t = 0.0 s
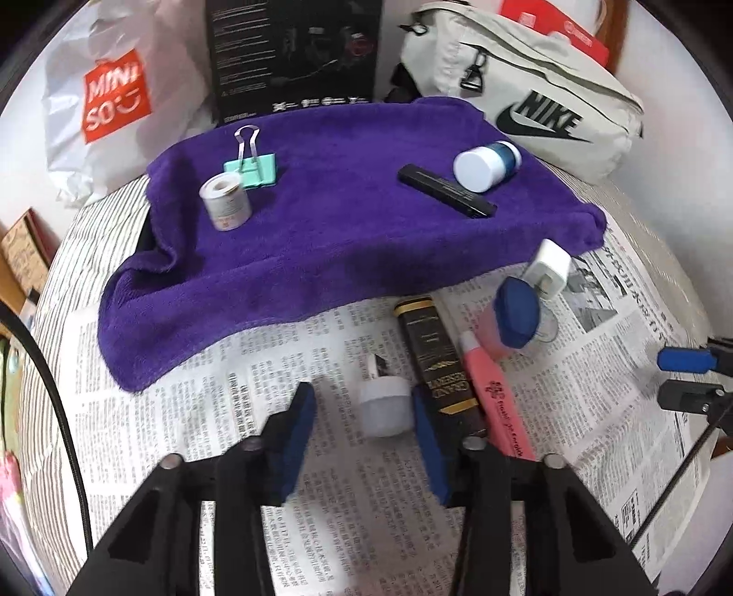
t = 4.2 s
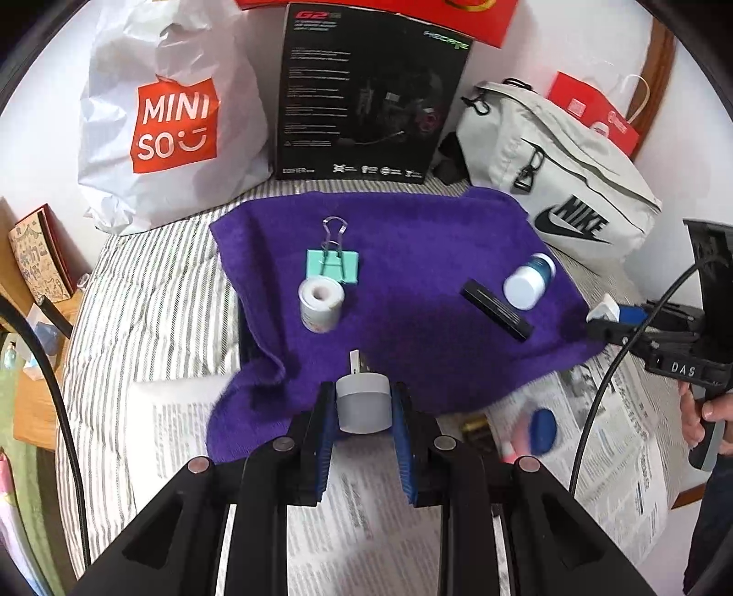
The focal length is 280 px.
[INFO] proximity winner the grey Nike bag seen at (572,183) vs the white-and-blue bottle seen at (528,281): The white-and-blue bottle
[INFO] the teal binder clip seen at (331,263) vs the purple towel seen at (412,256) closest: The teal binder clip
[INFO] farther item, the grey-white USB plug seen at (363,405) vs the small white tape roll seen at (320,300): The small white tape roll
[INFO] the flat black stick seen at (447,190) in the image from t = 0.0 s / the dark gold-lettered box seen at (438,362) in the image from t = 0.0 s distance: 13.3 centimeters
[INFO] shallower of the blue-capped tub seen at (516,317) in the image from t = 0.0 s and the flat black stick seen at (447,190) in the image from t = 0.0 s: The blue-capped tub
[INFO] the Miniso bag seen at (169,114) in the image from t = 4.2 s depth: 14.4 centimeters
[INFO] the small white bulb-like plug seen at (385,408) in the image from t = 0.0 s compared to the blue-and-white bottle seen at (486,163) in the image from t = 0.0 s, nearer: The small white bulb-like plug
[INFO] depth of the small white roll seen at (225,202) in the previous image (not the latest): 15.2 centimeters
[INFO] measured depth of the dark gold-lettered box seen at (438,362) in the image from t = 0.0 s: 12.7 centimeters
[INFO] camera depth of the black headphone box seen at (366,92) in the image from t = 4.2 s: 24.0 centimeters
